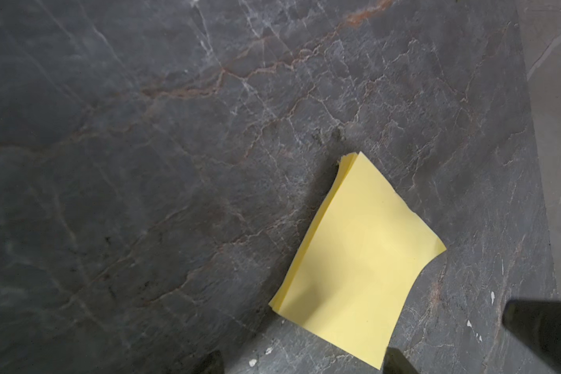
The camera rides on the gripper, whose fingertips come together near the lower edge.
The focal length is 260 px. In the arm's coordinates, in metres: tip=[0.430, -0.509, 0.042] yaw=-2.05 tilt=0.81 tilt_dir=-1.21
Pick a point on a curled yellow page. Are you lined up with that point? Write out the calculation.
Curled yellow page: pixel (369, 245)
Spot straight below the gripper: (280, 352)
Gap right in the picture ≈ 0.041 m
Gap up in the picture ≈ 0.041 m
Picture right, in the arm's axes = (cos(yaw), sin(yaw)) = (cos(-2.05), sin(-2.05)) = (-0.461, -0.887)
Picture up, in the arm's axes = (-sin(yaw), cos(yaw)) = (0.887, -0.461)
Move = gap right × picture right + gap up × picture up = 0.041 × (-0.461, -0.887) + 0.041 × (0.887, -0.461) = (0.017, -0.055) m
Target = tip + move = (0.430, -0.509) + (0.017, -0.055) = (0.447, -0.564) m
Distance to move = √(0.017² + (-0.055)²) = 0.058 m
Lined up (within 0.02 m)? 0.058 ≥ 0.02, so no
